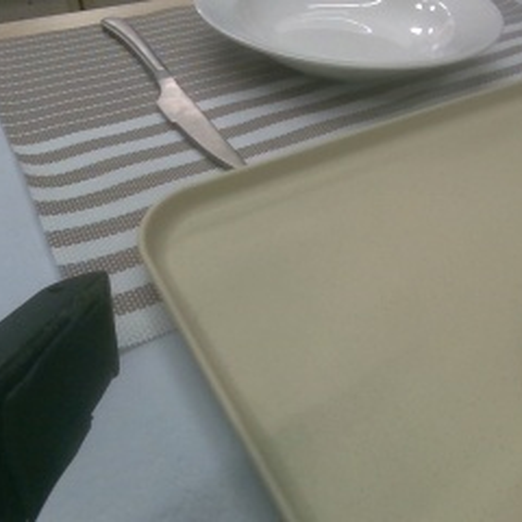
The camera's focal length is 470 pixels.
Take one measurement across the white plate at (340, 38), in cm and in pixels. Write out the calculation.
Actual span ≈ 16.0 cm
Edges: (233, 40), (494, 40)
Span in the image = 494 - 233 = 261 px
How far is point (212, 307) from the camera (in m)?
0.184
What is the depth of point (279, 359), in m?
0.170
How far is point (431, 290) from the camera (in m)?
0.195
